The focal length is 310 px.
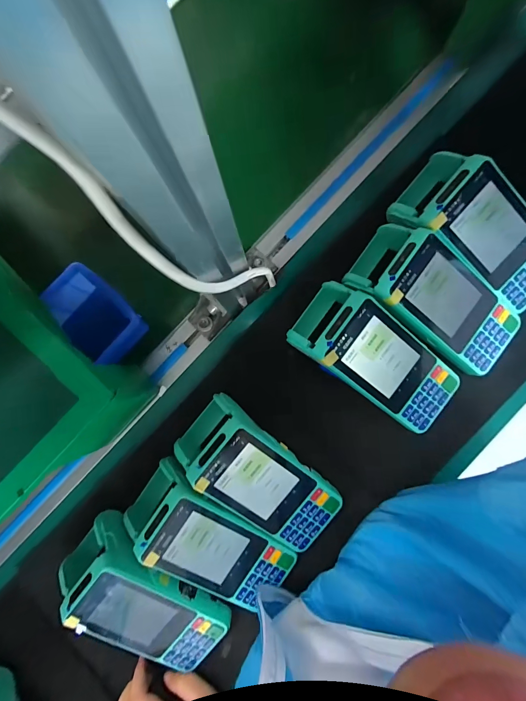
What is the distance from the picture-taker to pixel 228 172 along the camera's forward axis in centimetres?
43.8

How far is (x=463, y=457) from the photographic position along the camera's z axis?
324mm

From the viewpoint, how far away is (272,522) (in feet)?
0.993

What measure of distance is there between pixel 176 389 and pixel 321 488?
19.1 centimetres

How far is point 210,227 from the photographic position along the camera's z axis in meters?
0.162

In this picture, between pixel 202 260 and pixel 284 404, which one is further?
pixel 284 404

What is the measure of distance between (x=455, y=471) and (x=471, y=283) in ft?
0.635

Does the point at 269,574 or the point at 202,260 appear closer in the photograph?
the point at 202,260

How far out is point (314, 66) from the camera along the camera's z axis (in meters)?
0.384

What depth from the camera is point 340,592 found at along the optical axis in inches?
9.64

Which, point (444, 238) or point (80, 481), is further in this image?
point (80, 481)

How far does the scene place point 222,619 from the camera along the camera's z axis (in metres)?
0.308

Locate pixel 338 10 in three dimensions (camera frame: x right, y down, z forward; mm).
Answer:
(87, -392, 356)

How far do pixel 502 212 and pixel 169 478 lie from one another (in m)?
0.404

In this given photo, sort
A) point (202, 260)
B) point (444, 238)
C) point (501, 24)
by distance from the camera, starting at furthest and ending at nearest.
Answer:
point (501, 24) → point (444, 238) → point (202, 260)

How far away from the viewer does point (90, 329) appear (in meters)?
0.398

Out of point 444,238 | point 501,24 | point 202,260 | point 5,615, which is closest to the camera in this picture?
point 202,260

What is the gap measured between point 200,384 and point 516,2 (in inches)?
19.47

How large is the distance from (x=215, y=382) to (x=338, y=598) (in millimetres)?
224

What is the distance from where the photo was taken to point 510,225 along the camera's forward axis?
29.0 cm

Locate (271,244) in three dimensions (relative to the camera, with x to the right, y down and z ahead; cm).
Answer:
(1.1, -12.6, 36.7)

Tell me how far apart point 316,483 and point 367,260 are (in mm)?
234

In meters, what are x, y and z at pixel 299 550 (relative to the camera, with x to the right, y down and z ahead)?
(0.037, 0.201, 0.311)
